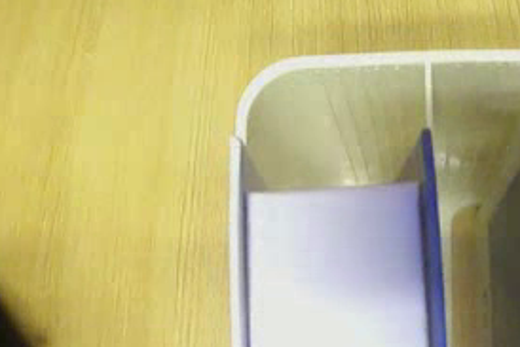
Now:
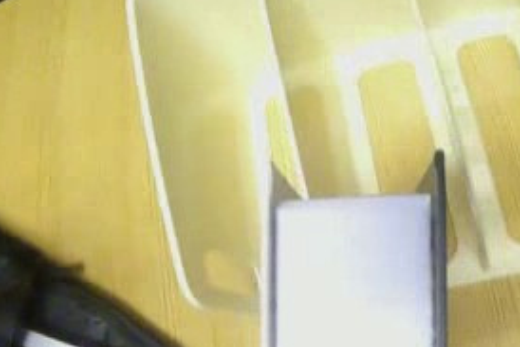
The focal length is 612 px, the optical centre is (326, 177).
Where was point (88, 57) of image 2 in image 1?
[117, 79]
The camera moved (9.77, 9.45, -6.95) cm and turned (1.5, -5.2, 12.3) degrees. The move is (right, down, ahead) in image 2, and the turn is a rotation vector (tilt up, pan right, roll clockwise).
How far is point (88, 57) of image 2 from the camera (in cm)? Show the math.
Match in image 1: (117, 79)
Lens distortion: too large to triangulate
Depth ≈ 60.2 cm
